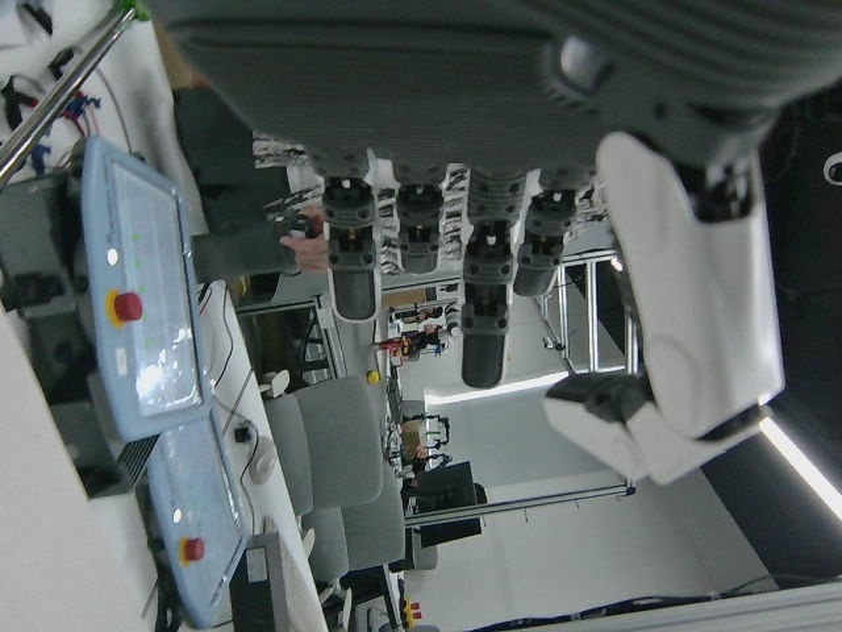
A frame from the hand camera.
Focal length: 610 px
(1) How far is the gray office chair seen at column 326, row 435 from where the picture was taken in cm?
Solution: Approx. 208.7 centimetres.
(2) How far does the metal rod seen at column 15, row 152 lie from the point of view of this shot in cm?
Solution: Approx. 50.1 centimetres.
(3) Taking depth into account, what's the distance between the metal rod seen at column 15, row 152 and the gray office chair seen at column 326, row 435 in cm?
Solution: Approx. 167.9 centimetres.
